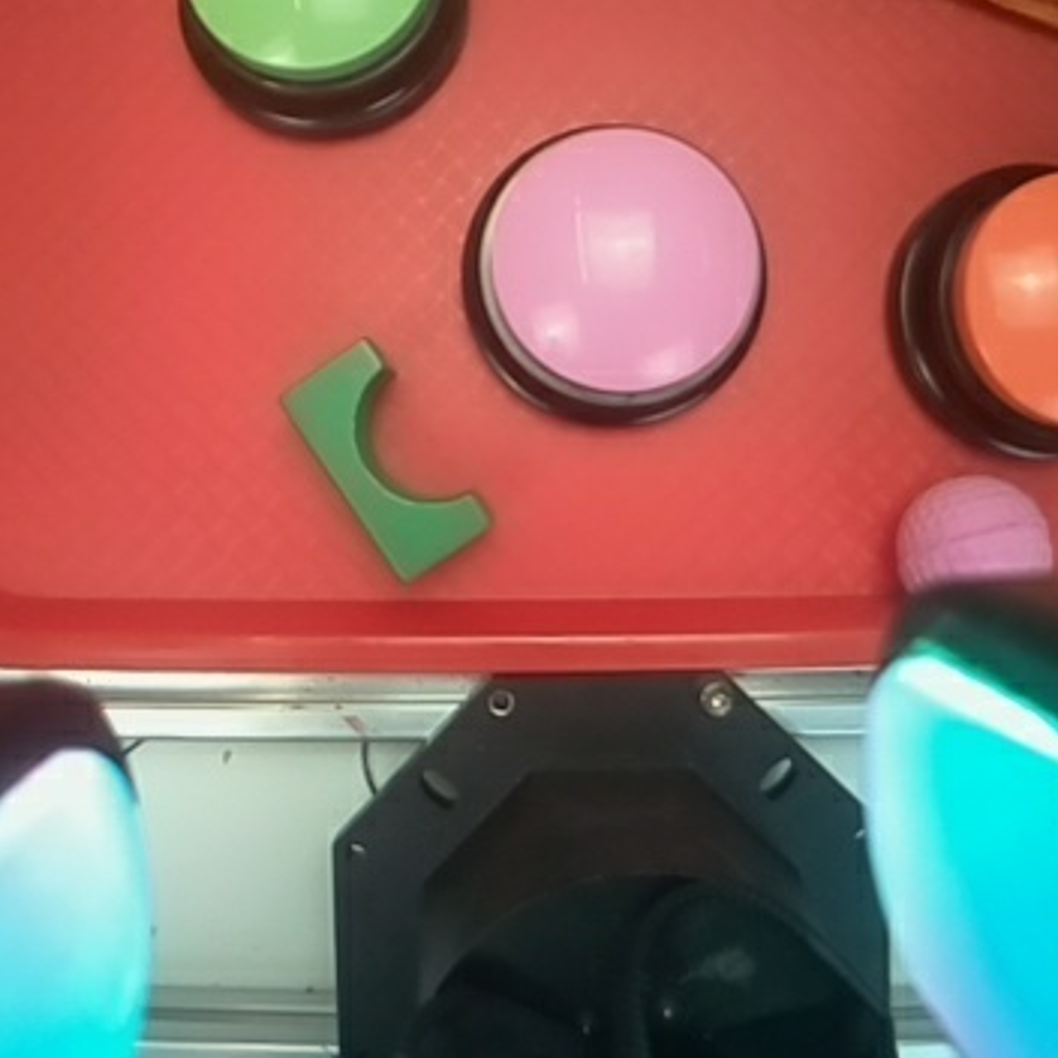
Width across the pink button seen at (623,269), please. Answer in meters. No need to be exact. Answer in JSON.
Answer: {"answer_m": 0.08}
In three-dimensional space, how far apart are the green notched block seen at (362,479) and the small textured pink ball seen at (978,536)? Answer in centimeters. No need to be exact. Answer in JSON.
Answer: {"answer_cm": 17}
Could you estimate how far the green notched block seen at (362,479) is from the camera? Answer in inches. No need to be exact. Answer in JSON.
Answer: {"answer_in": 11}
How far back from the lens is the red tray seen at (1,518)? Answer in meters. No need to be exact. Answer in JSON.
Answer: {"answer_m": 0.28}
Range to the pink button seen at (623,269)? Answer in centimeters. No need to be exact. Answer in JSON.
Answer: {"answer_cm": 26}
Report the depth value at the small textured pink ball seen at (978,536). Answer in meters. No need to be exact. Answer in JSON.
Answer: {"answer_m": 0.26}
